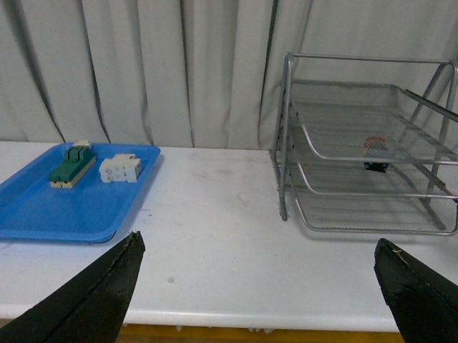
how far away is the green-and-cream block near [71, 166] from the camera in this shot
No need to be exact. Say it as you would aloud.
six hundred twelve millimetres
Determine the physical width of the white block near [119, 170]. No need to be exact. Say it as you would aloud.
eighty-eight millimetres
